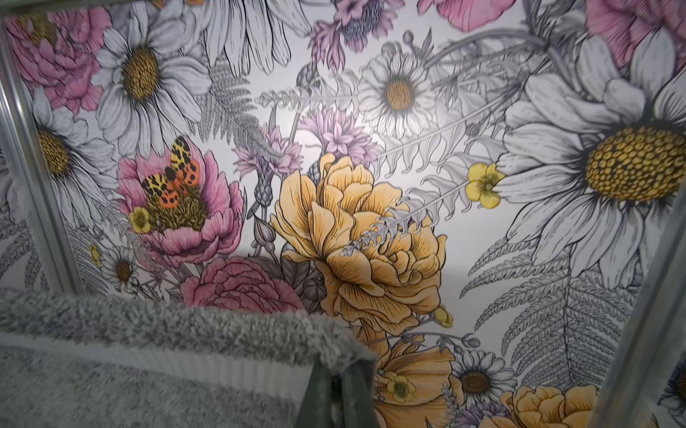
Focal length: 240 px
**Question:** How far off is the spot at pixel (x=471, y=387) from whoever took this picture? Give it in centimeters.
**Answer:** Approx. 47.3 centimeters

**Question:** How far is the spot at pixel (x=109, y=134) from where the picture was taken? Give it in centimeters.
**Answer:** Approx. 51.6 centimeters

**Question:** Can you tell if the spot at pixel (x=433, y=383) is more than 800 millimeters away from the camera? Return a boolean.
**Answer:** False

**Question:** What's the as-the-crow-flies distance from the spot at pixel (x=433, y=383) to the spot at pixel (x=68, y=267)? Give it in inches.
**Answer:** Approx. 36.7 inches

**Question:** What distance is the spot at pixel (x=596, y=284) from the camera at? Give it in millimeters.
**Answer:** Approx. 379 millimeters

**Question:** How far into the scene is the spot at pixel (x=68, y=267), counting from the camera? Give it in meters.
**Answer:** Approx. 0.627 meters

